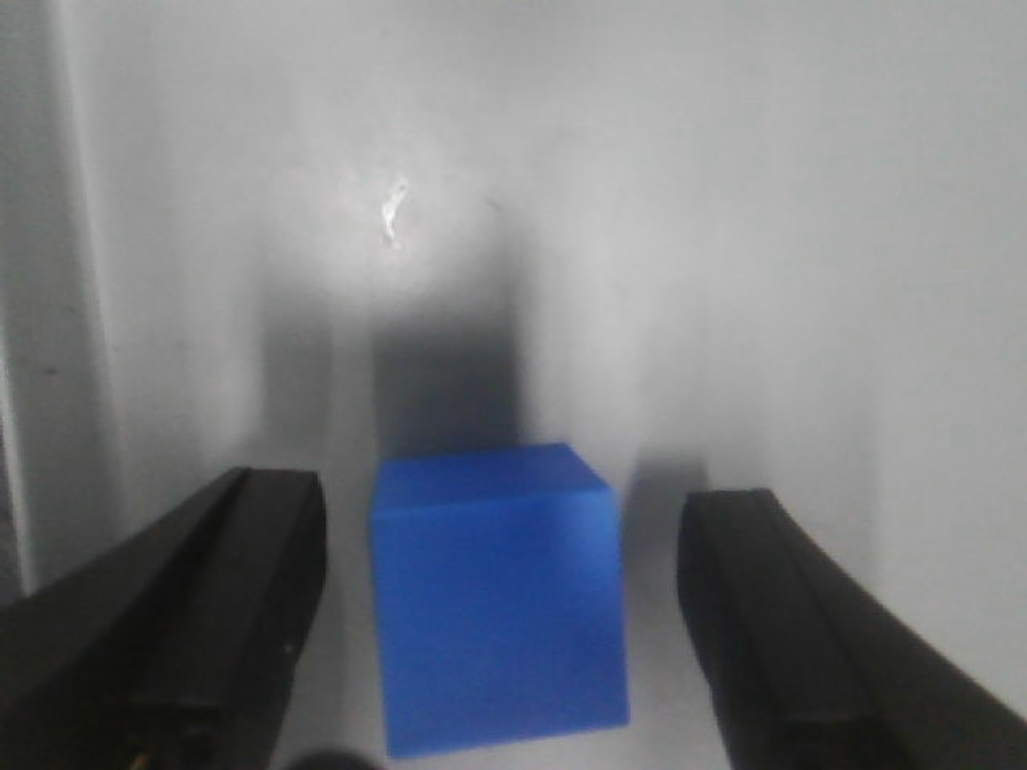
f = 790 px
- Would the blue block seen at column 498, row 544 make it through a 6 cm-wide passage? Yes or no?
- Yes.
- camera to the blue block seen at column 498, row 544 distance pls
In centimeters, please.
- Approximately 11.1 cm.
